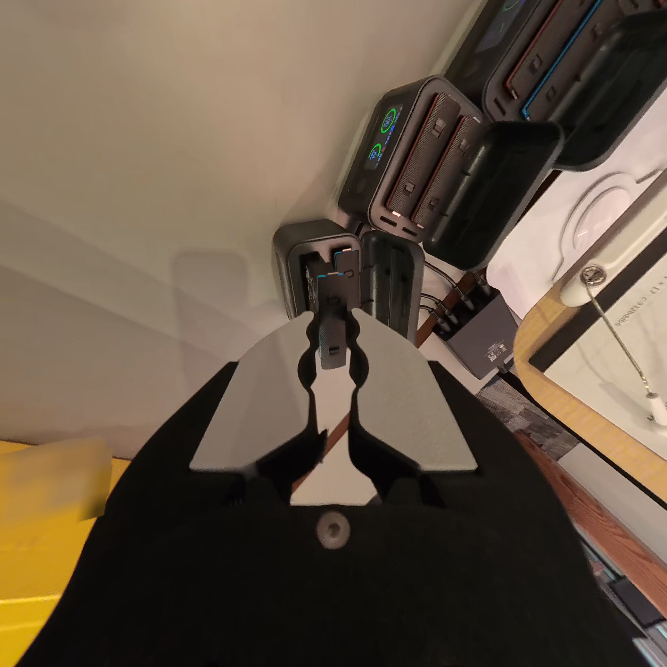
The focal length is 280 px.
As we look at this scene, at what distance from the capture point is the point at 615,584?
2.471 metres

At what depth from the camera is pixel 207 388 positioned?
0.277ft

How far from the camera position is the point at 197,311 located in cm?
20.6

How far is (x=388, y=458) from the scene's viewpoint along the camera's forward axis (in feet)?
0.218

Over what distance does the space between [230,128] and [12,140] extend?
3.98 inches

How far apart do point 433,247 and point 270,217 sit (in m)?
0.110

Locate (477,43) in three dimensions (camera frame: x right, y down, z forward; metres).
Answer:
(0.082, -0.166, 0.160)

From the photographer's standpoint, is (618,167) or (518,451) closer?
(518,451)

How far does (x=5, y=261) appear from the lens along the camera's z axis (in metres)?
0.156

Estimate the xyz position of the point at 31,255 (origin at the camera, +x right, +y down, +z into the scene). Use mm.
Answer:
(-171, -44, 158)

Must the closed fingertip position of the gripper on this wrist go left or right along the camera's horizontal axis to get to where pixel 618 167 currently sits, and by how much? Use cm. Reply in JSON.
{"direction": "right", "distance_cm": 26.5}

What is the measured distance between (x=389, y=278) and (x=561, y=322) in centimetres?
12.2

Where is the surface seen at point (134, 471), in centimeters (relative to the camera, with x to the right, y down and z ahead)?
(-4.4, 3.1, 6.2)

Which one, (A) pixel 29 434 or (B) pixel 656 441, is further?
(A) pixel 29 434

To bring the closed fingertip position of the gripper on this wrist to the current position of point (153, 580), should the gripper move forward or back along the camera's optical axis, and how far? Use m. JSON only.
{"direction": "back", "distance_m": 0.100}

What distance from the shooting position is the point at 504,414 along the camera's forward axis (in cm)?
197.5

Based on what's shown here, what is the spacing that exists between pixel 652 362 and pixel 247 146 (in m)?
0.264

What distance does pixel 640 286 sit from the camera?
0.530 feet

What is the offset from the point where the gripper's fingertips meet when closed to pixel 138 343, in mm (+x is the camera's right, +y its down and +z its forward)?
(-142, 15, 60)

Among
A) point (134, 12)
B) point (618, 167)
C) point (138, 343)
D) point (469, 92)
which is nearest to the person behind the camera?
point (134, 12)

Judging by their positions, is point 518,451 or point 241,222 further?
point 241,222

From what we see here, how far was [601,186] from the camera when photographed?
260 millimetres

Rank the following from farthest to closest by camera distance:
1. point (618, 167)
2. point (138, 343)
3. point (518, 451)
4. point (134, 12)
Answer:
point (618, 167)
point (138, 343)
point (134, 12)
point (518, 451)

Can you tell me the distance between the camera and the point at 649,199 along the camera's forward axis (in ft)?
0.507

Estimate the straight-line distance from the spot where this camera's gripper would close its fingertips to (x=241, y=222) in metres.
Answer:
0.098

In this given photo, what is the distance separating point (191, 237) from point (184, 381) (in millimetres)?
119

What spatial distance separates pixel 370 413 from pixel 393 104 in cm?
17.1
